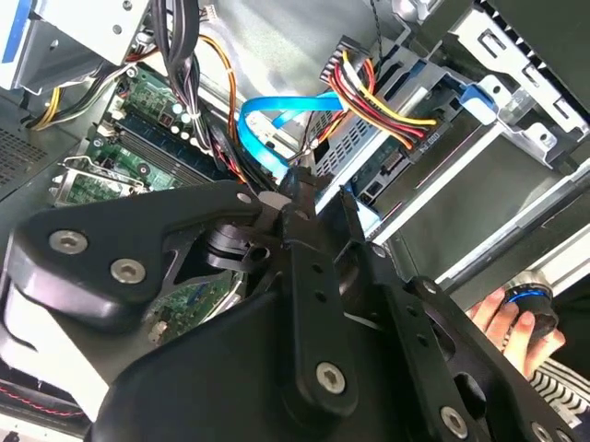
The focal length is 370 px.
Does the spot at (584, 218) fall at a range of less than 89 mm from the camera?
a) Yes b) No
b
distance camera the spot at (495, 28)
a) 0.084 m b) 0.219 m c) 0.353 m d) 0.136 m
d
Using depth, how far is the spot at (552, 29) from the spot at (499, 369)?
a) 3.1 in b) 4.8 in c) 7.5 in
b
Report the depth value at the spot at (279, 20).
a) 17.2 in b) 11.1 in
b
